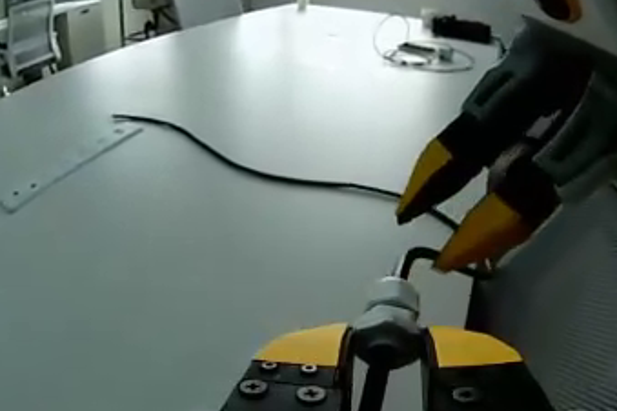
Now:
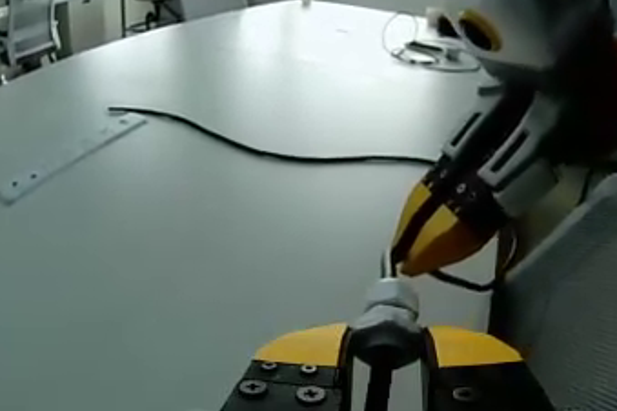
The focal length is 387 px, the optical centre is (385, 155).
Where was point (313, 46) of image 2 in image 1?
[308, 51]
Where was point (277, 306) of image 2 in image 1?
[267, 309]
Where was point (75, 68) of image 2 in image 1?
[75, 78]
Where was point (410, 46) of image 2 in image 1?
[402, 47]
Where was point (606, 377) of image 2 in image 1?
[588, 378]
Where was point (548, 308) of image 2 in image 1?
[533, 308]
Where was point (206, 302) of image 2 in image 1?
[200, 307]
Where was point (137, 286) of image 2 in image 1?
[134, 292]
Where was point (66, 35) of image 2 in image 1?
[66, 46]
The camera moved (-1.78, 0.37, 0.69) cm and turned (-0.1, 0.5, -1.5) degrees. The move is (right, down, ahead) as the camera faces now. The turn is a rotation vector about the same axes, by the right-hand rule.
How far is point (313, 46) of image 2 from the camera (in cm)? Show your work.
Same point in image 1: (308, 51)
Lens distortion: small
Without the rotation = (308, 51) rotated by (0.1, -0.5, 1.5) degrees = (307, 48)
Disparity in x = 307 - 313 = -6 px, too small to triangulate
Estimated depth ≈ 110.2 cm
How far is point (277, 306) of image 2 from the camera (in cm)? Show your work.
Same point in image 1: (267, 309)
Lens distortion: too large to triangulate
Estimated depth ≈ 30.5 cm
